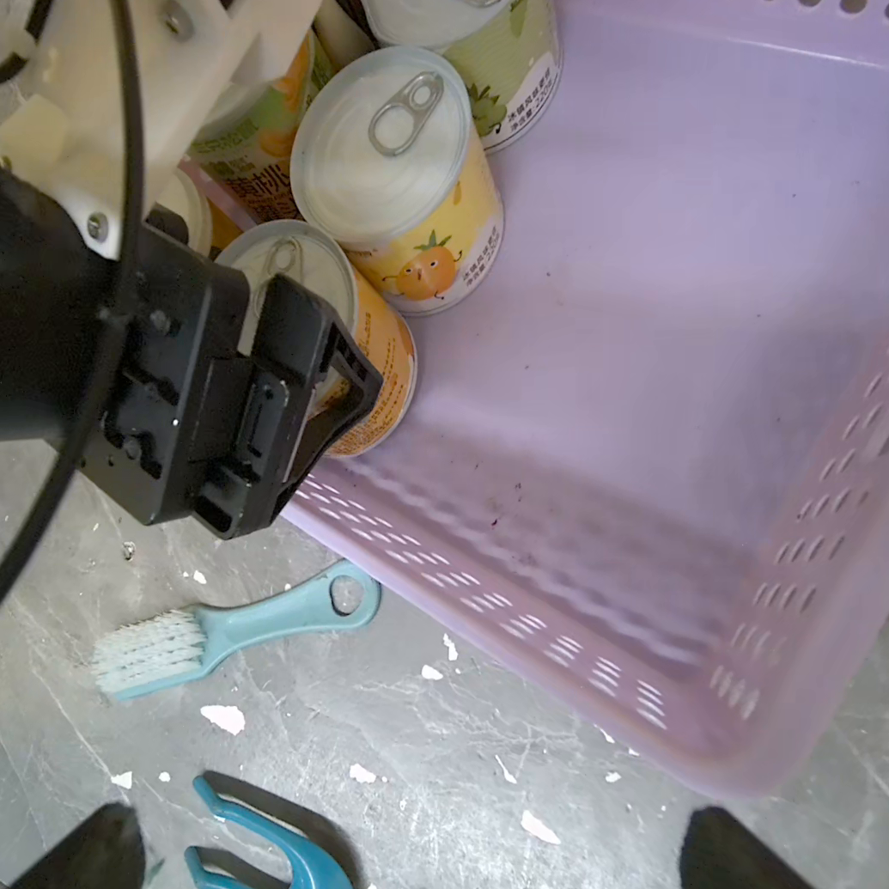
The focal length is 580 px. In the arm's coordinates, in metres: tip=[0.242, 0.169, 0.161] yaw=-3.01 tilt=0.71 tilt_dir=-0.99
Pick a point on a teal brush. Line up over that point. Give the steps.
Teal brush: at (173, 648)
Where the gripper would land: (533, 702)
Error right in the image ≈ -0.173 m
Error up in the image ≈ 0.016 m
Image right, in the arm's axes = (cos(yaw), sin(yaw)) = (cos(-3.01), sin(-3.01)) = (-0.991, -0.131)
Image up, in the arm's axes = (-sin(yaw), cos(yaw)) = (0.131, -0.991)
Move = error right · image right + error up · image up = -0.173 · (-0.991, -0.131) + 0.016 · (0.131, -0.991) = (0.174, 0.007) m
Goal = tip + move = (0.242, 0.169) + (0.174, 0.007) = (0.416, 0.176) m
Length of the move = √(0.174² + 0.007²) = 0.174 m
Lined up before moving (within 0.02 m)? 0.174 ≥ 0.02, so no
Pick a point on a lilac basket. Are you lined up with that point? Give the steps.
Lilac basket: at (809, 186)
Where the gripper would land: (533, 702)
Error right in the image ≈ 0.113 m
Error up in the image ≈ 0.188 m
Image right, in the arm's axes = (cos(yaw), sin(yaw)) = (cos(-3.01), sin(-3.01)) = (-0.991, -0.131)
Image up, in the arm's axes = (-sin(yaw), cos(yaw)) = (0.131, -0.991)
Move = error right · image right + error up · image up = 0.113 · (-0.991, -0.131) + 0.188 · (0.131, -0.991) = (-0.087, -0.201) m
Goal = tip + move = (0.242, 0.169) + (-0.087, -0.201) = (0.155, -0.032) m
Length of the move = √((-0.087)² + (-0.201)²) = 0.219 m
Lined up (within 0.02 m)? 0.219 ≥ 0.02, so no
